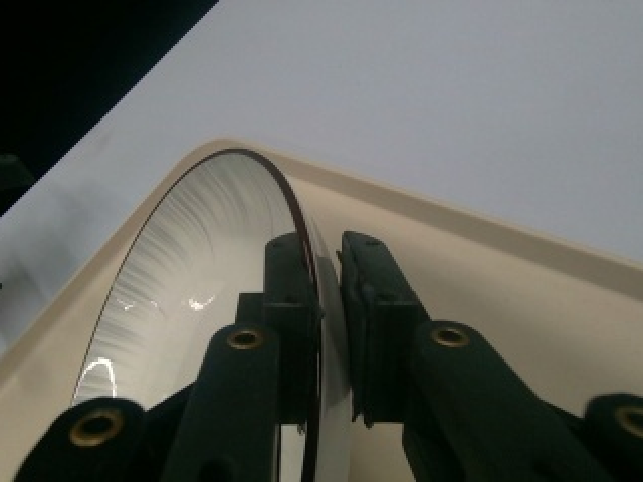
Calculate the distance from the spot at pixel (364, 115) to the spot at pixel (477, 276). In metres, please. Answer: 0.14m.
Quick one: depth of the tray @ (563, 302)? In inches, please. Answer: 7in.
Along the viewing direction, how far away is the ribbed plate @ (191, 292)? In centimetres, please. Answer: 18cm.
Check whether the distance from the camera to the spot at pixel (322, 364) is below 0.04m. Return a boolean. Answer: False
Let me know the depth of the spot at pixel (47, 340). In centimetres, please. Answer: 27cm.
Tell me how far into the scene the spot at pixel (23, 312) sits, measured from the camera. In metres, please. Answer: 0.30m.
